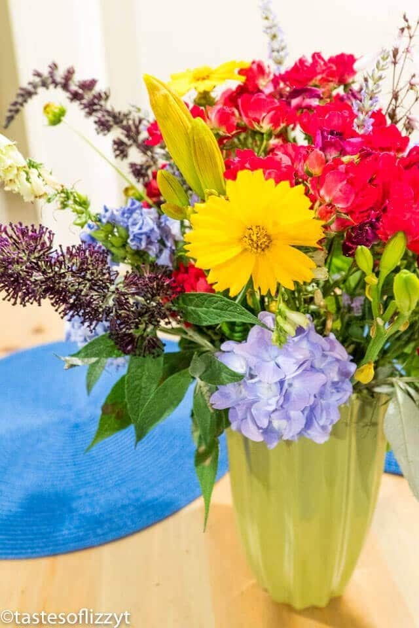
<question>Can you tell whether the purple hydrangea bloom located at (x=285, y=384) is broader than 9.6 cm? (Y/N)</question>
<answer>N</answer>
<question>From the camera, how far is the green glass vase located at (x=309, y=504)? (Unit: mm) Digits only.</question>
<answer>621</answer>
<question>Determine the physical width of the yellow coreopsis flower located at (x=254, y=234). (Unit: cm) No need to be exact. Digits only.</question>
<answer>7</answer>
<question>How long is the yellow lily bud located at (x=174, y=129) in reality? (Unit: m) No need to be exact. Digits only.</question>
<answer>0.07</answer>
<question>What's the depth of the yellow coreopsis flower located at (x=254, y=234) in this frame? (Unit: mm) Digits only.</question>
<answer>462</answer>
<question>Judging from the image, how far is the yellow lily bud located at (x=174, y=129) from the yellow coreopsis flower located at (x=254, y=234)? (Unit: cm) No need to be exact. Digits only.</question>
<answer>7</answer>
